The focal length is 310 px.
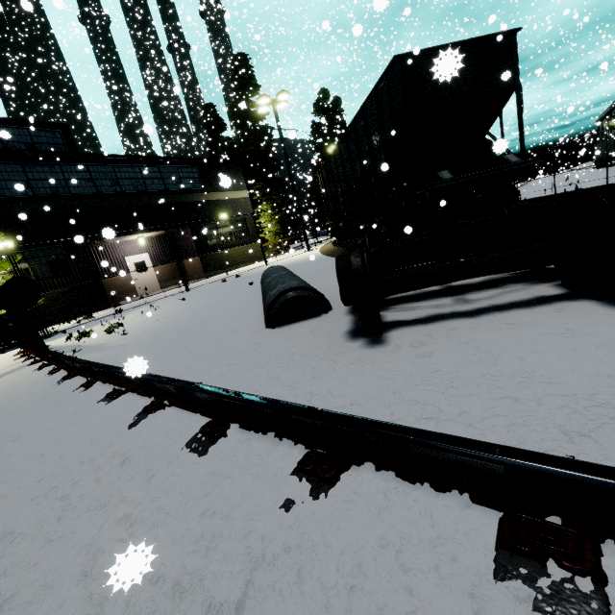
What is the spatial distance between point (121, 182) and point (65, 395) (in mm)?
17494

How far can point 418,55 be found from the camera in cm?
695

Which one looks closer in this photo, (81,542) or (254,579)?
(254,579)

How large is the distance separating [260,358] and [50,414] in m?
2.11

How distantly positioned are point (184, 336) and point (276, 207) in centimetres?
2456

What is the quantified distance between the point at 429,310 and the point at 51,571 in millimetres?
3536

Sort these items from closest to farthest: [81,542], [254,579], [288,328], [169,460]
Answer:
[254,579] < [81,542] < [169,460] < [288,328]

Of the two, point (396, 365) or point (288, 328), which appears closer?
point (396, 365)

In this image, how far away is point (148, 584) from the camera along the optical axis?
1.13 m

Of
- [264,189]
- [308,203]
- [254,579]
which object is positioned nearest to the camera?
[254,579]

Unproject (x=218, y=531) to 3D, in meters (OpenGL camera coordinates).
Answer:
(-0.36, -0.92, -1.26)

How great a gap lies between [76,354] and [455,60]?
688 centimetres

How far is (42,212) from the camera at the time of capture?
560 inches

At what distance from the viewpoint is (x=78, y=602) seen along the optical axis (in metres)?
1.14

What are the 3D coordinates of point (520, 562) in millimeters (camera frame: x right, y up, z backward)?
(621, -744, -896)

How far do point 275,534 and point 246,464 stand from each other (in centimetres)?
48

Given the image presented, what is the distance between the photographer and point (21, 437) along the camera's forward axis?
2713 mm

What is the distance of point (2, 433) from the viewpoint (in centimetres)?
285

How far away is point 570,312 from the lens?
2.66 metres

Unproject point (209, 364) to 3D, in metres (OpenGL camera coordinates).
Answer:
(-1.09, -0.63, -3.39)

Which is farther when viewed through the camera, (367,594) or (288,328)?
(288,328)

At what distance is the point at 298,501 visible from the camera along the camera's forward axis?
4.31 feet

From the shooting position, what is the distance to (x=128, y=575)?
1059 millimetres
